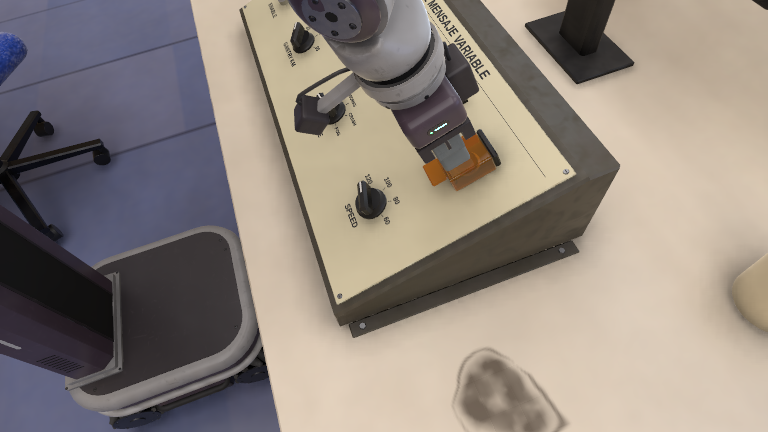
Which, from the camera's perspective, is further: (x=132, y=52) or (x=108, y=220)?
(x=132, y=52)

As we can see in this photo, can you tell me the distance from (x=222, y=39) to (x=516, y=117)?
59.6 centimetres

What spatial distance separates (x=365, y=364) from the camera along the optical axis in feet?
1.618

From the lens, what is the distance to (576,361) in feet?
1.562

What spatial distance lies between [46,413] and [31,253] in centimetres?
63.8

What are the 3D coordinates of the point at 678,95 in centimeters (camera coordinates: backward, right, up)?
(-66.1, 43.1, 17.7)

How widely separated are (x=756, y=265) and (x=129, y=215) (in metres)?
1.689

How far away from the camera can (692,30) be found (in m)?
0.733

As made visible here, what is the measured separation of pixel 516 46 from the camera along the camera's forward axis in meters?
0.545

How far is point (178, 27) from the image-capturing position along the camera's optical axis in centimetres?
214.9

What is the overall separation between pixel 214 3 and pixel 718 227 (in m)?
0.925

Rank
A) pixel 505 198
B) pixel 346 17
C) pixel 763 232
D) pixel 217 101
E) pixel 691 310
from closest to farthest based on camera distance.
pixel 346 17
pixel 505 198
pixel 691 310
pixel 763 232
pixel 217 101

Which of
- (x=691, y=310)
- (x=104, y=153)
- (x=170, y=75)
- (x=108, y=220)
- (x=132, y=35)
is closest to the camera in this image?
(x=691, y=310)

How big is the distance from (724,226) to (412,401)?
16.85 inches

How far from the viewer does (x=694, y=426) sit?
43.5 cm

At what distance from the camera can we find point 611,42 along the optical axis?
0.722 meters

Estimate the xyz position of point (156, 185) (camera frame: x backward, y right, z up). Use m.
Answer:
(-1.637, -0.826, 0.111)

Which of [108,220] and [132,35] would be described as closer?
[108,220]

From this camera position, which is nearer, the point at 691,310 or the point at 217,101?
the point at 691,310

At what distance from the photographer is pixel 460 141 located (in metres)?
0.427

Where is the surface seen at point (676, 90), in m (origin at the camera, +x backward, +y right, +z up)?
(-0.667, 0.432, 0.185)

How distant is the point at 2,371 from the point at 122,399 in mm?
615

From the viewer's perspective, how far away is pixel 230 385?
3.909 ft
